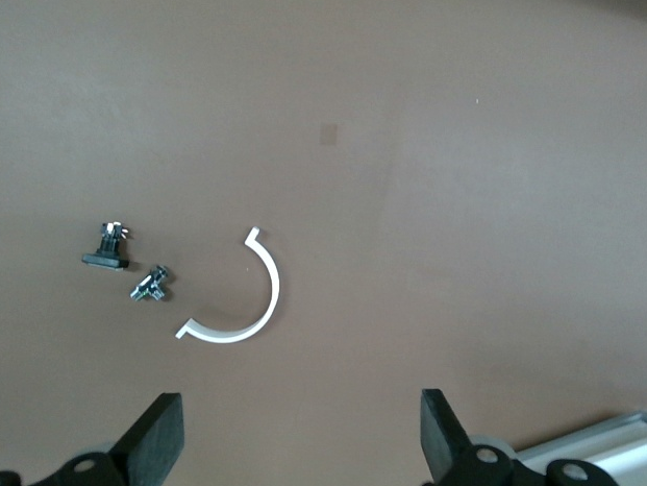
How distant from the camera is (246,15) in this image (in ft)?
1.79

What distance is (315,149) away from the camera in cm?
56.9

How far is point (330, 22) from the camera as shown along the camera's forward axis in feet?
1.80

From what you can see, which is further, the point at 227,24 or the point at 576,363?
the point at 576,363

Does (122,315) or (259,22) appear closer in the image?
(259,22)

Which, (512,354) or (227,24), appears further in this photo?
(512,354)

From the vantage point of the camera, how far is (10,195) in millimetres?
570

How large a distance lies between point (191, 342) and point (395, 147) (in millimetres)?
412

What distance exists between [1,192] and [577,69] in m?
0.83

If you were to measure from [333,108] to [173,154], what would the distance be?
23.3 centimetres

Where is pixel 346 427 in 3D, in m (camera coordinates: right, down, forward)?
(0.036, 0.285, 0.620)

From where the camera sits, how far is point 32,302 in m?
0.59

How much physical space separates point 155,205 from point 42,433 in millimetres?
394

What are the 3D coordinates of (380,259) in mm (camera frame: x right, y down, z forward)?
(84, 24, 590)

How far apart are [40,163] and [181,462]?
48.9cm

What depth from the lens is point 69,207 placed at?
57.4 cm

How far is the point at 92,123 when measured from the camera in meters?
0.56

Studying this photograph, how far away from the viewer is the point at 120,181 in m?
0.57

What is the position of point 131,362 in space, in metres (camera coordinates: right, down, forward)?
(-0.287, 0.178, 0.602)

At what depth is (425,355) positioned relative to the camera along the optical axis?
60.8cm

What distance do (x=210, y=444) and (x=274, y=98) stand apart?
52.6 cm
